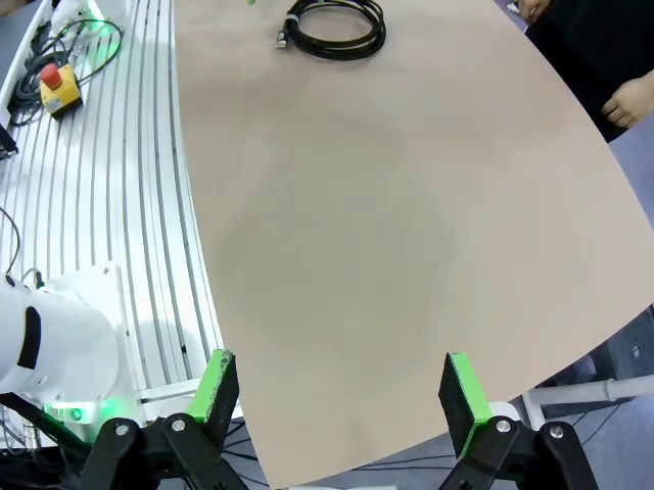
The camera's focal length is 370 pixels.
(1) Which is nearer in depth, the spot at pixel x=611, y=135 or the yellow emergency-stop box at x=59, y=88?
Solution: The yellow emergency-stop box at x=59, y=88
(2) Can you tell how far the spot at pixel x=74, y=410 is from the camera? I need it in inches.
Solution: 14.6 inches
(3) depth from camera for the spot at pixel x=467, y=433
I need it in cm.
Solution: 9.7 centimetres
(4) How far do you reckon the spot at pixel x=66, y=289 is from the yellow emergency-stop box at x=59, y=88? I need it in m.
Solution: 0.394 metres
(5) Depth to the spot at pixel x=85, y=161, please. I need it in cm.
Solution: 52.7 centimetres
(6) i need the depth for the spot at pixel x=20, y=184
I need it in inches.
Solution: 19.8 inches
